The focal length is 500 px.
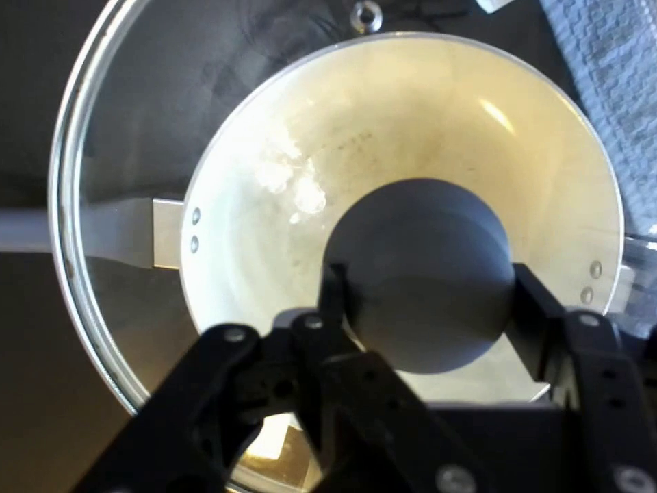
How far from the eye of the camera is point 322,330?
0.121 metres

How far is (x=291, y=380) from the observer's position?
0.117 meters

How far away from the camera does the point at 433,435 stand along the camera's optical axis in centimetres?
7.7

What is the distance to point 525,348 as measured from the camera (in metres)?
0.145

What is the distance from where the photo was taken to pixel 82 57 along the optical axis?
0.173m

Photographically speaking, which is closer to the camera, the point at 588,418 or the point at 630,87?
the point at 588,418

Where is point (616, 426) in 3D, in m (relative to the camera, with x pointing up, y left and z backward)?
(-0.029, -0.046, -0.080)

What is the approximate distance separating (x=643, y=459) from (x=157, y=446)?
0.245 ft

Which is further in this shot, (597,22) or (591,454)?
(597,22)

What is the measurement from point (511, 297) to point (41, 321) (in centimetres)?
37.8

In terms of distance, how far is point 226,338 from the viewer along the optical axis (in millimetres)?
115

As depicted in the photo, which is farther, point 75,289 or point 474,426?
point 75,289

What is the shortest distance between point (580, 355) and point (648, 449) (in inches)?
1.21

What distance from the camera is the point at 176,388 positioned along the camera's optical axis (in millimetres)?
99

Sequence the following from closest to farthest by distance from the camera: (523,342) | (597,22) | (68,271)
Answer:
(523,342), (68,271), (597,22)

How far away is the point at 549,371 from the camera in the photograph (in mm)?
133

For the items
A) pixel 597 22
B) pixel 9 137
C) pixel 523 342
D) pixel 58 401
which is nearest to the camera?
pixel 523 342

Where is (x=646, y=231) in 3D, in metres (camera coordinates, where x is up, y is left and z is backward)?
(0.011, -0.230, -0.361)

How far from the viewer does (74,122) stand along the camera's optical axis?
0.590ft

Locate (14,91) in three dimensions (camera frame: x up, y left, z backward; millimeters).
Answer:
(104, 211, -340)

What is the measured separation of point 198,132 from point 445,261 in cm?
25.6

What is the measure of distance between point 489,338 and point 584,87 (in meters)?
0.254

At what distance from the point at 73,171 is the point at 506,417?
16.8 cm
